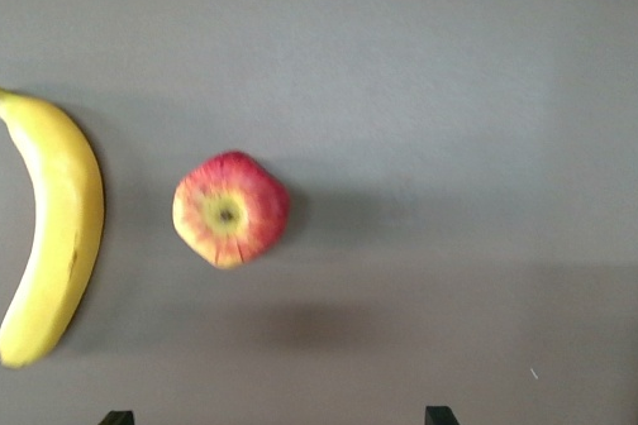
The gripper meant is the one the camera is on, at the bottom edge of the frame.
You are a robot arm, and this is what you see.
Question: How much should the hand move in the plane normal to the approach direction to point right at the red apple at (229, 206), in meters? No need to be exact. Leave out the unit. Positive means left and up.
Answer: [+0.04, +0.07]

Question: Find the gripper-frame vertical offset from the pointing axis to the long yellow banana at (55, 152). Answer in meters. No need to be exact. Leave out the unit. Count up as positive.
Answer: +0.10

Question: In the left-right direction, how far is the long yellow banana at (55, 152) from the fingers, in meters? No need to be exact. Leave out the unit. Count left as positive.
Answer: +0.15

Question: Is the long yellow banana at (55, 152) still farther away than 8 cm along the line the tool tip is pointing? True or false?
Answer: True.

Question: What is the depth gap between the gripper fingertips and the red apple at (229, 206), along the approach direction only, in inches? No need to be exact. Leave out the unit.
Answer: 5

